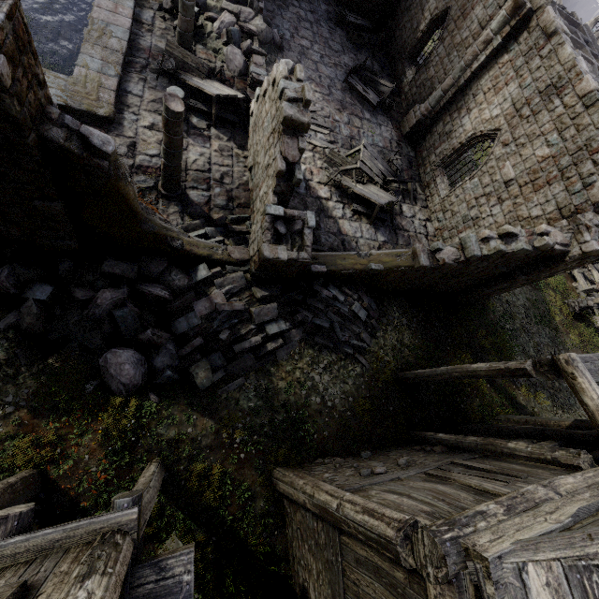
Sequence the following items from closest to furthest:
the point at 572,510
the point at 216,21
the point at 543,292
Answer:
the point at 572,510 → the point at 216,21 → the point at 543,292

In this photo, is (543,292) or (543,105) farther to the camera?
(543,292)

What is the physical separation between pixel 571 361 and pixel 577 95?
31.8ft

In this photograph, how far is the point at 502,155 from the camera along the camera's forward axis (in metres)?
12.3

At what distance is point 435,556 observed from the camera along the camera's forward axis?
3.70 m

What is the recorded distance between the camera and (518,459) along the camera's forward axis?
7.00 metres

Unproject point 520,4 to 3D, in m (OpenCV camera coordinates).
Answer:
(8.46, -11.29, 11.45)

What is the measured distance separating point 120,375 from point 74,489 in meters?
2.36

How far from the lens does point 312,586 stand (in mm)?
6305

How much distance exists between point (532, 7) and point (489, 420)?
1612cm

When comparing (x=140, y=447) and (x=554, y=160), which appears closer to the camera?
(x=140, y=447)

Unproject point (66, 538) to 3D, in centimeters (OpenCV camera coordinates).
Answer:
(-236, 243, 304)

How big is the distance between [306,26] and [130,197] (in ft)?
57.8

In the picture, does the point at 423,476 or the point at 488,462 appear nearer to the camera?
the point at 423,476

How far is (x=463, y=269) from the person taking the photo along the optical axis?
1097cm

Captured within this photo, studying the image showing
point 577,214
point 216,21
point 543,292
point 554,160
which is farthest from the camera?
point 543,292

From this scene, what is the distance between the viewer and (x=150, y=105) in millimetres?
11094

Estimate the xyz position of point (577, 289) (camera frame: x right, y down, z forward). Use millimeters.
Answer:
(17778, -630, 19188)

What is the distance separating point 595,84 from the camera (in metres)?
9.64

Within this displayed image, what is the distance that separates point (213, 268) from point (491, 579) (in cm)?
831

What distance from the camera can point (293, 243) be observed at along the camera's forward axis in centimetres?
847

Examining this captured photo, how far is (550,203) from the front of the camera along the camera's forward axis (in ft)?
35.0

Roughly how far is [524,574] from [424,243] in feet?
43.0
